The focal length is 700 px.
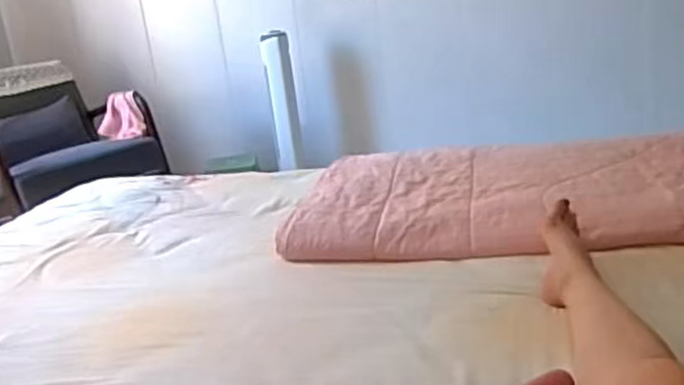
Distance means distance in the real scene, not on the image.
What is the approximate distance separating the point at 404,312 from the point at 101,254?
687 millimetres

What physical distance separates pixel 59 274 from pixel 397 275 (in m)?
0.662

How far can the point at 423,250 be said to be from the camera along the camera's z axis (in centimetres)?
125.5

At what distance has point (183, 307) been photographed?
118.2 centimetres

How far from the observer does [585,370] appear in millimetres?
861

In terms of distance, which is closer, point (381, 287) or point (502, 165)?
point (381, 287)

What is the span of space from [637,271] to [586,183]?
27.2 cm

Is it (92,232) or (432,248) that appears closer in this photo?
(432,248)

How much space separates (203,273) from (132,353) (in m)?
0.266

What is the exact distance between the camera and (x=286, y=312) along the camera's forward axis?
3.705 ft

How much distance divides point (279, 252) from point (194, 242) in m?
0.244

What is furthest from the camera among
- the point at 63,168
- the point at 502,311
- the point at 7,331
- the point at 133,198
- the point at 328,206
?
the point at 63,168

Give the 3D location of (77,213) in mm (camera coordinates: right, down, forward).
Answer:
(-639, 50, 1733)

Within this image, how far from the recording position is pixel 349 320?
1091 millimetres

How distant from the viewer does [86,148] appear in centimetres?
278.0

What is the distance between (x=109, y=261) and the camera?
1.407 meters

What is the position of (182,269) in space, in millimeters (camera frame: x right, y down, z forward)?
(-298, 143, 1333)

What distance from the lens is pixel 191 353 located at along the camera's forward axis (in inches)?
41.16

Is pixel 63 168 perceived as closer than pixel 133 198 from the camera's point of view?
No

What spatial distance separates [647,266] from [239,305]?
665mm

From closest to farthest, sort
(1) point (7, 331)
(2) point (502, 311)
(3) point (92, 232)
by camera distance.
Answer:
(2) point (502, 311), (1) point (7, 331), (3) point (92, 232)

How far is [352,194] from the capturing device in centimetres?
142.7

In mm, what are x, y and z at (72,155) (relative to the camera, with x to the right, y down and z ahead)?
(-1045, -145, 2772)
